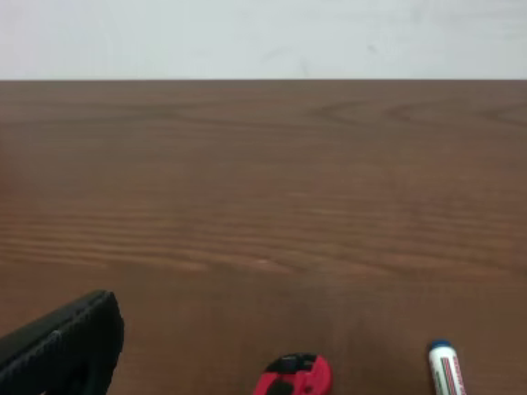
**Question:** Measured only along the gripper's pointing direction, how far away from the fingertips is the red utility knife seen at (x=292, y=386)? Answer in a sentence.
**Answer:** Along the gripper's pointing direction, the red utility knife seen at (x=292, y=386) lies ahead of the fingertips by 9.2 cm.

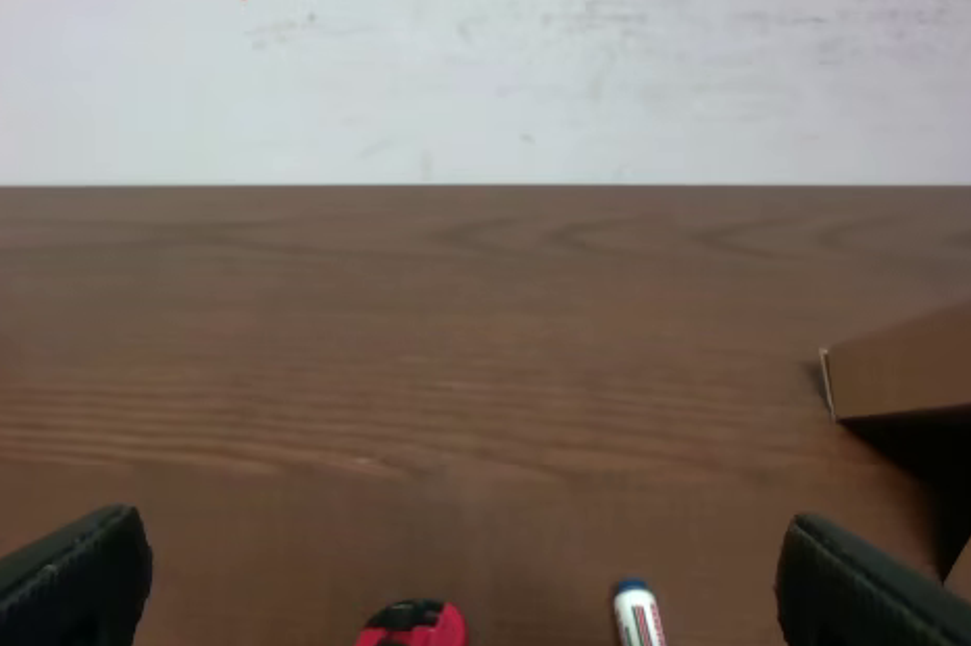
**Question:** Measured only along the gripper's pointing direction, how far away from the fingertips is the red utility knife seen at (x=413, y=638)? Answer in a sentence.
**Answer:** Along the gripper's pointing direction, the red utility knife seen at (x=413, y=638) lies ahead of the fingertips by 9.5 cm.

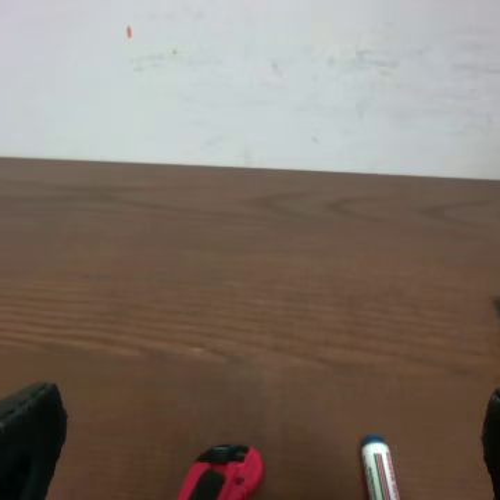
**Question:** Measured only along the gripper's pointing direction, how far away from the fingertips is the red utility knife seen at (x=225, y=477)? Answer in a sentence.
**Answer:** Along the gripper's pointing direction, the red utility knife seen at (x=225, y=477) lies ahead of the fingertips by 9.1 cm.

